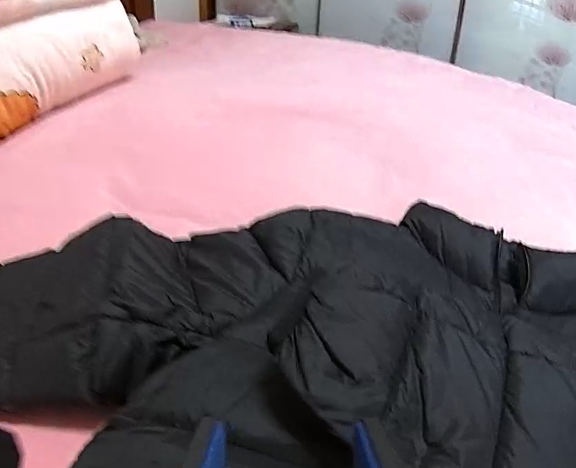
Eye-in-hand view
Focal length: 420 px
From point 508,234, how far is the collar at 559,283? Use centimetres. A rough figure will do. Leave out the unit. 15
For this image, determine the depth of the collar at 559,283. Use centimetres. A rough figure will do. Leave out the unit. 33
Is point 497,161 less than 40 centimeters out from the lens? no
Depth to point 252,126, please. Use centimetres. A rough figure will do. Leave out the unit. 69
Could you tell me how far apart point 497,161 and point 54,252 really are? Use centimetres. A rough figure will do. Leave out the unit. 66
